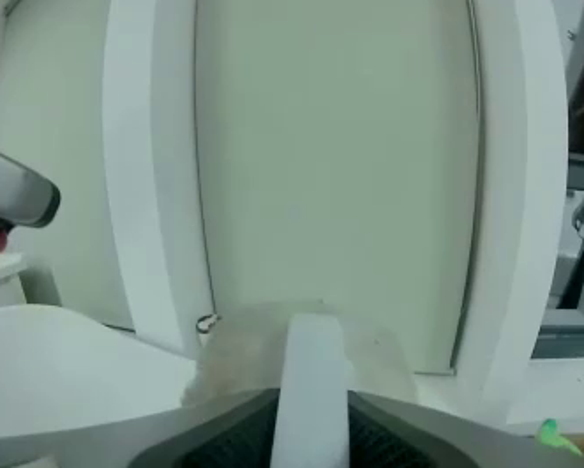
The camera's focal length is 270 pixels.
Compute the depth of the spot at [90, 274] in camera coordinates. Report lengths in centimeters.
~106.1 centimeters
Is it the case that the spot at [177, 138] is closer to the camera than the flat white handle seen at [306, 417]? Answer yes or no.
No
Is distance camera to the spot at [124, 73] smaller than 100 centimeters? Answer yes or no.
Yes
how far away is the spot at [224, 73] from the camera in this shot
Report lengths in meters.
~0.740 meters
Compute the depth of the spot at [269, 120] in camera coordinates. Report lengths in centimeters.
~72.2 centimeters
